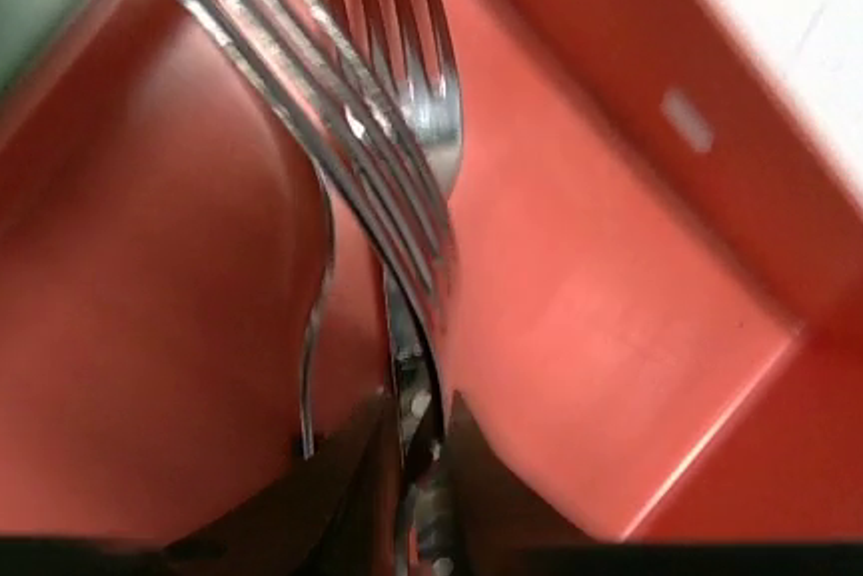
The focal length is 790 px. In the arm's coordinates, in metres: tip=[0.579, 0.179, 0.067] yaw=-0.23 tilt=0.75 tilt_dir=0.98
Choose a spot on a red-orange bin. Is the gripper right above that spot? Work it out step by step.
Red-orange bin: at (648, 305)
Going straight down, the gripper lands at: (367, 351)
Error right in the image: about 0.078 m
Error up in the image: about 0.008 m
Image right, in the arm's axes = (cos(yaw), sin(yaw)) = (cos(-0.23), sin(-0.23)) = (0.974, -0.228)
Image up, in the arm's axes = (-sin(yaw), cos(yaw)) = (0.228, 0.974)
Move = error right * image right + error up * image up = 0.078 * (0.974, -0.228) + 0.008 * (0.228, 0.974) = (0.078, -0.010) m
New position = tip + move = (0.579, 0.179) + (0.078, -0.010) = (0.657, 0.169) m
Length of the move = sqrt(0.078^2 + (-0.010)^2) = 0.079 m
Lined up (within 0.02 m)? 0.079 >= 0.02, so no
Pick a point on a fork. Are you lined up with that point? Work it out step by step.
Fork: at (378, 165)
Going straight down, the gripper lands at: (367, 351)
Error right in the image: about -0.002 m
Error up in the image: about 0.045 m
Image right, in the arm's axes = (cos(yaw), sin(yaw)) = (cos(-0.23), sin(-0.23)) = (0.974, -0.228)
Image up, in the arm's axes = (-sin(yaw), cos(yaw)) = (0.228, 0.974)
Move = error right * image right + error up * image up = -0.002 * (0.974, -0.228) + 0.045 * (0.228, 0.974) = (0.008, 0.044) m
New position = tip + move = (0.579, 0.179) + (0.008, 0.044) = (0.587, 0.223) m
Length of the move = sqrt(0.008^2 + 0.044^2) = 0.045 m
Lined up (within 0.02 m)? 0.045 >= 0.02, so no
